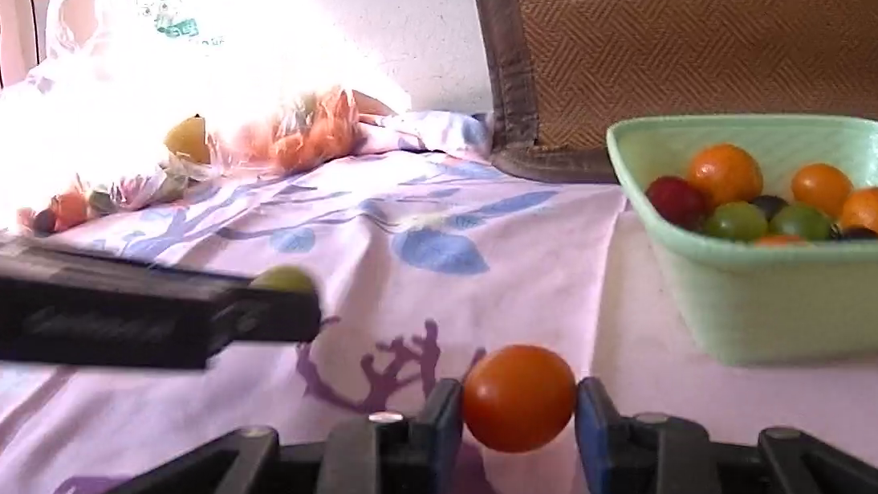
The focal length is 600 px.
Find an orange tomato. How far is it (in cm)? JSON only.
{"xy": [518, 397], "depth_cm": 12.9}
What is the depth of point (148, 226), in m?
0.373
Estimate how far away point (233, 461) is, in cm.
7.6
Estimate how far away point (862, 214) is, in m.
0.236
